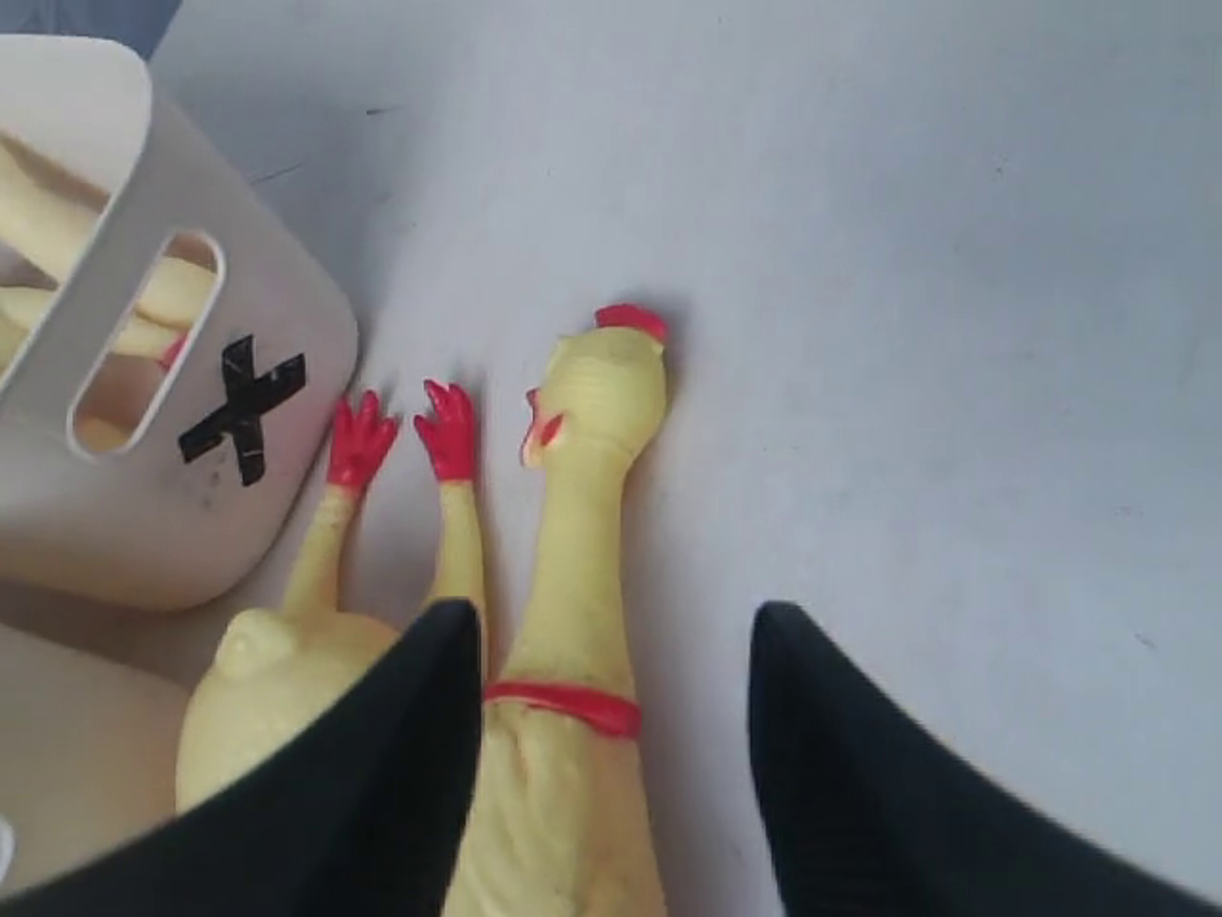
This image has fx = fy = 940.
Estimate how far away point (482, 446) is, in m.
0.375
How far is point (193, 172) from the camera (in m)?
0.303
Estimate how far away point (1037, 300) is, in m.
0.330
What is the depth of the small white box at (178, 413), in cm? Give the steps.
Actual size ~ 18.4 cm
Edge pixels: (178, 111), (178, 608)
Apparent size = 608 - 111 = 497 px
Distance = focal length * actual size / apparent size = 940 * 18.4 / 497 = 34.8 cm
